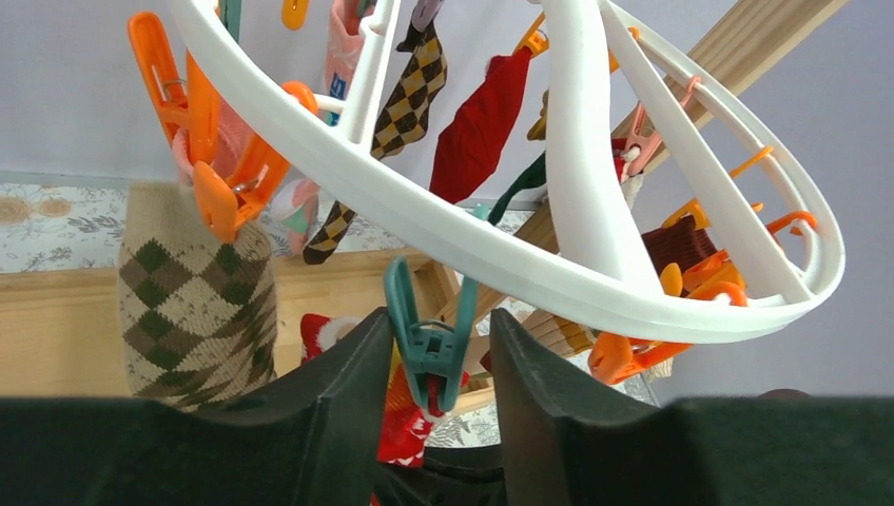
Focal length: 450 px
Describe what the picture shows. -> A dark two-fingered gripper is close to a teal clip on a white hanging drying rack, with socks and orange clips around it and light wood behind.
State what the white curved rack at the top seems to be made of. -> plastic
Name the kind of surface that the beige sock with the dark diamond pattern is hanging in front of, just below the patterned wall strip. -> a light wooden surface
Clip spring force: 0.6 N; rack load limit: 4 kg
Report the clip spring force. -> 0.6 N
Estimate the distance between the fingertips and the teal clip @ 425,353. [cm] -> I'd put it at 1.4 centimeters.
